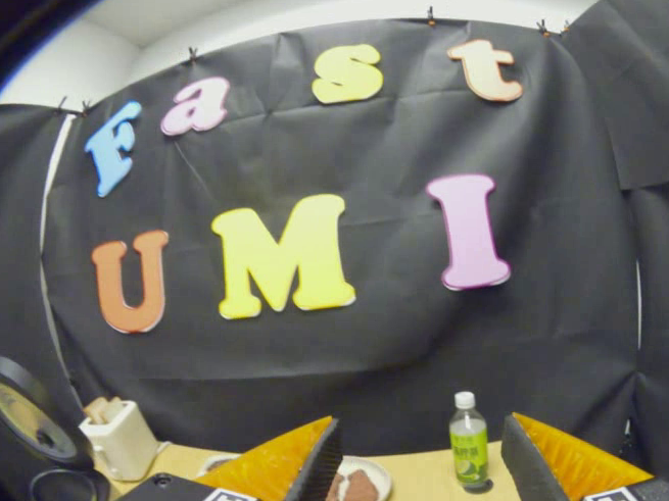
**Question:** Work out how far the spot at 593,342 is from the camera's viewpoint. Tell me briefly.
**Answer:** Somewhere near 623 mm.

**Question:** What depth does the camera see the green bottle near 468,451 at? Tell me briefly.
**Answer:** About 396 mm from the camera.

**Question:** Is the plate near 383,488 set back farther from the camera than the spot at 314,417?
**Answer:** No

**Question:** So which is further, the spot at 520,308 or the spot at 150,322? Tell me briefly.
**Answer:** The spot at 150,322 is more distant.

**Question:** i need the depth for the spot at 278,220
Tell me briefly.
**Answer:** 852 mm.

